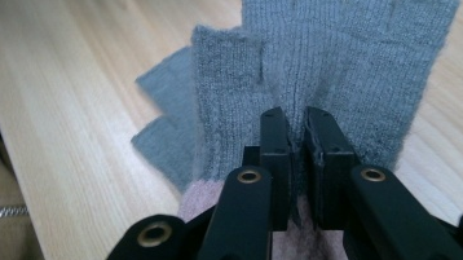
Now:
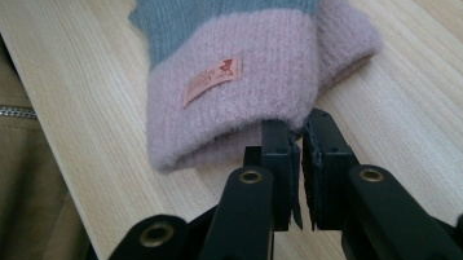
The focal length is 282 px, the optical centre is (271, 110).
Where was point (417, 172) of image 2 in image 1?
out of view
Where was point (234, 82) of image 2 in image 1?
hidden
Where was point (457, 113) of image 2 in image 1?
hidden
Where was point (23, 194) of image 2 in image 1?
out of view
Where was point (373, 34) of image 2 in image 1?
hidden
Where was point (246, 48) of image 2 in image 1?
hidden
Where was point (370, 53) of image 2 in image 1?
hidden
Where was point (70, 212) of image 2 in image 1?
out of view
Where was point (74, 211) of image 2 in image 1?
out of view
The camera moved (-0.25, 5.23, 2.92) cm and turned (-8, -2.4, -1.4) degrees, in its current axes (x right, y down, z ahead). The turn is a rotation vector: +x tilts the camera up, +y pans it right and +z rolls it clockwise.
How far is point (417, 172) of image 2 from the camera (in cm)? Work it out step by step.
In image 1: out of view, so can't triangulate
Depth ≈ 13.3 cm
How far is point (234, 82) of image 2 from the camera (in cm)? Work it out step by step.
In image 1: hidden, so can't triangulate
Depth ≈ 9.5 cm
